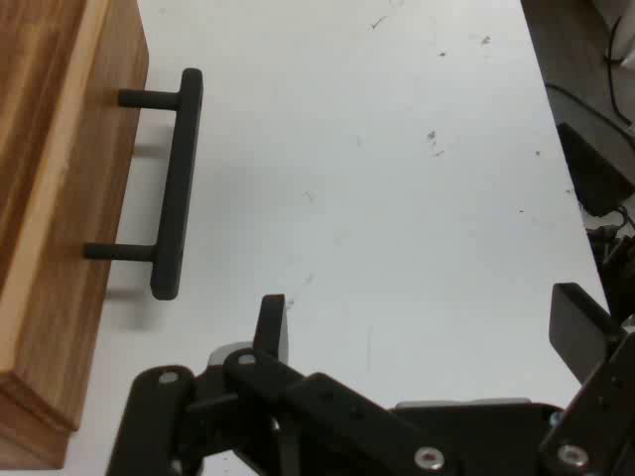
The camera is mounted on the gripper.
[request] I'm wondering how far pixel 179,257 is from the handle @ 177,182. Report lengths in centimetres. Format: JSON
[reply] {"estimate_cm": 5.1}
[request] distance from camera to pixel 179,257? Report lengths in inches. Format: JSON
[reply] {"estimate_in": 14.1}
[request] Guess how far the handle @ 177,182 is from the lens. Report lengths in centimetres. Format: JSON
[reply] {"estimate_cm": 37.9}
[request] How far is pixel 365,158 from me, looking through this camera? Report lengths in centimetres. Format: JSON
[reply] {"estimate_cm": 48.0}
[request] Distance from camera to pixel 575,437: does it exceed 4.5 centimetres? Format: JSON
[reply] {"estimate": true}
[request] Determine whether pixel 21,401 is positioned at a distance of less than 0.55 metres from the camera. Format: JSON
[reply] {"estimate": true}
